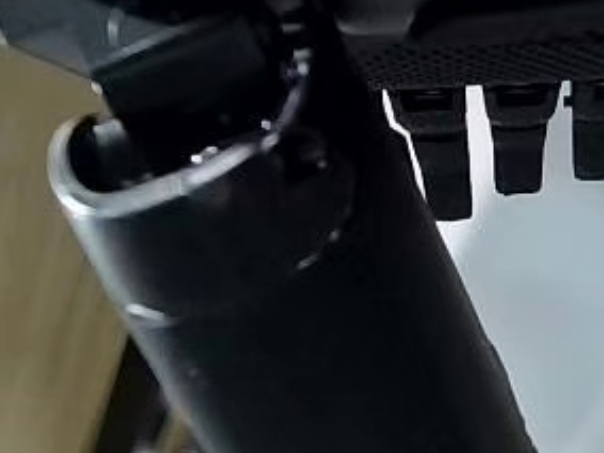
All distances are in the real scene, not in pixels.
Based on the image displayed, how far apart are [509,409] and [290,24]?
57 millimetres

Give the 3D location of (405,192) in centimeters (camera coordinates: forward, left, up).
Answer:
(7.1, -1.2, 0.4)

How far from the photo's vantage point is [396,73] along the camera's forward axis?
0.075 meters

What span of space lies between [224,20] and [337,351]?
0.035 meters

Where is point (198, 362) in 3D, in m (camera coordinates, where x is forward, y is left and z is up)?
(0.070, 0.010, -0.014)

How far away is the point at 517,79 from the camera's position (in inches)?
3.06

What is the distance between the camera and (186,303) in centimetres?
6.7

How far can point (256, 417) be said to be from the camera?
0.074m

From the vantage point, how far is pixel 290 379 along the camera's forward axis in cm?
7.1

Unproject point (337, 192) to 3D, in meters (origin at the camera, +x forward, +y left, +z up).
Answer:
(0.065, -0.004, 0.003)

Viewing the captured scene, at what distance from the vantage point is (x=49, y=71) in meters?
0.231

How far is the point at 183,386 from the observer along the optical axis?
0.239 ft

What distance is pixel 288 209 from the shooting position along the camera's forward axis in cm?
6.3

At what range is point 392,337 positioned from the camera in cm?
7.0

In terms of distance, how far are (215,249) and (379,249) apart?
0.055 feet

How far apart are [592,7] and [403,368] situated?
4.3 centimetres
